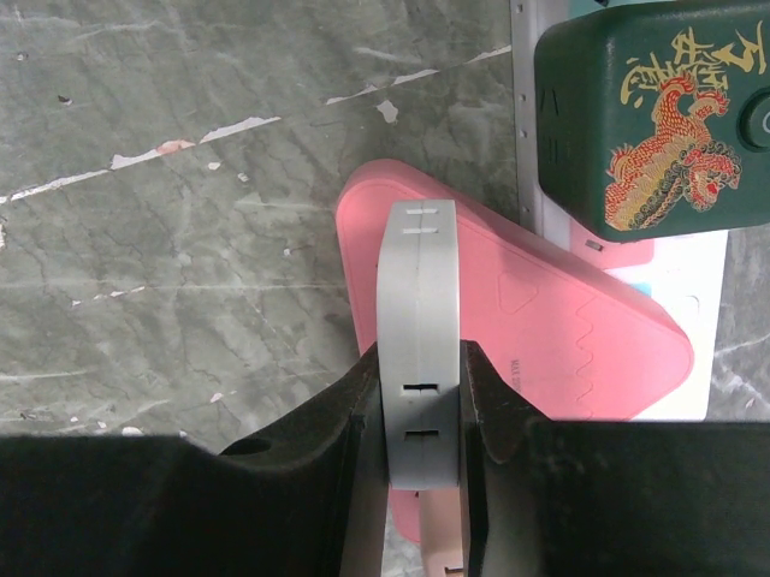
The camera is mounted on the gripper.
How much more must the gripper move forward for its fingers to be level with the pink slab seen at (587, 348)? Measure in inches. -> 0.7
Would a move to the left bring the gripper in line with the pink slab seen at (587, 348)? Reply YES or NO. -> NO
